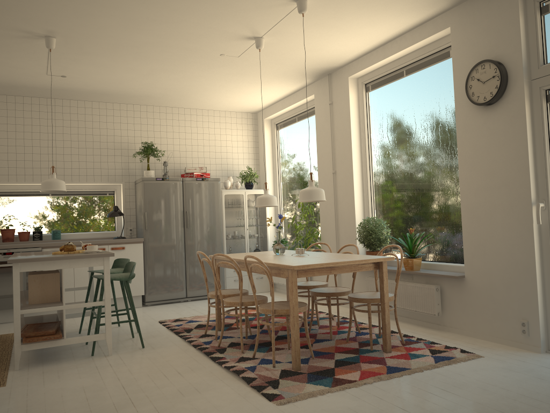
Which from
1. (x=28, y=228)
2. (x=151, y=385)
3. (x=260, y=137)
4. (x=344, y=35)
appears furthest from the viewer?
(x=260, y=137)

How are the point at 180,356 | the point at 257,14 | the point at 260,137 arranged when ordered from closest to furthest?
the point at 180,356
the point at 257,14
the point at 260,137

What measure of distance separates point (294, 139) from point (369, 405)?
498cm

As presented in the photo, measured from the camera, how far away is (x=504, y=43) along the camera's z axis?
3.79 m

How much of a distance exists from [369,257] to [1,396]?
2.75 meters

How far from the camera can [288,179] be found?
24.2ft

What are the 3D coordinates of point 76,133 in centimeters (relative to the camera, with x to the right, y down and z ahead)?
(-278, -97, 666)

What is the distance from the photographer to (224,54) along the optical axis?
5143 millimetres

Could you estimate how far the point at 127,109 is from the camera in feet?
22.9

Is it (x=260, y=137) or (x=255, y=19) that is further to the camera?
(x=260, y=137)

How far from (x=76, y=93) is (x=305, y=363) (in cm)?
482

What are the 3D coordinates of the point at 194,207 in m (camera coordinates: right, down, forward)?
(-1.15, 0.06, 6.83)

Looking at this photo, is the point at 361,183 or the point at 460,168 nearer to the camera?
the point at 460,168

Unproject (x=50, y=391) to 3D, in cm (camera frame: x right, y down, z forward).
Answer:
(-151, 126, 319)

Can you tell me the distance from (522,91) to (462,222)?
1187 millimetres

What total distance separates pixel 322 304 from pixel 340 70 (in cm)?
296

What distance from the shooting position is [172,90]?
642 cm

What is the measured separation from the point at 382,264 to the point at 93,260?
238cm

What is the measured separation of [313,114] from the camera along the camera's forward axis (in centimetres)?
670

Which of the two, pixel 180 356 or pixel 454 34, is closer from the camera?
pixel 180 356

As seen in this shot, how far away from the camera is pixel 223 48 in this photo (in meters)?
4.98

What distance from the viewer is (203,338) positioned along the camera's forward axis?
438cm

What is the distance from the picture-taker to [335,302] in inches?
236
